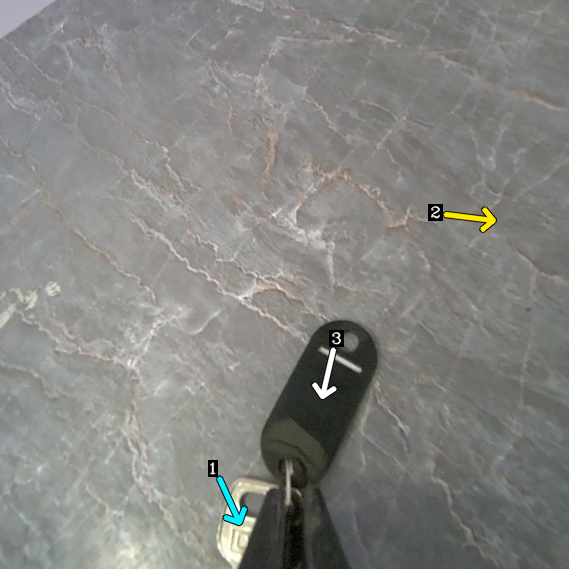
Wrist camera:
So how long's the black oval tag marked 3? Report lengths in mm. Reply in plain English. The longest visible dimension of the black oval tag marked 3 is 43 millimeters.
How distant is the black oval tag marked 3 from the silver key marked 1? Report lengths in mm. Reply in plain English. The 3D distance between the silver key marked 1 and the black oval tag marked 3 comes to 41 millimeters.
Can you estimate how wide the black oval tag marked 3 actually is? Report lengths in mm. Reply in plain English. The estimated width of the black oval tag marked 3 is 22 millimeters.
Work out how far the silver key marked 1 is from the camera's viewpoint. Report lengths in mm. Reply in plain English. The estimated depth of the silver key marked 1 from the camera is 101 millimeters.
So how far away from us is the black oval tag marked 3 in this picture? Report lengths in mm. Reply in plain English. Looking through the camera, the black oval tag marked 3 is about 106 millimeters away.
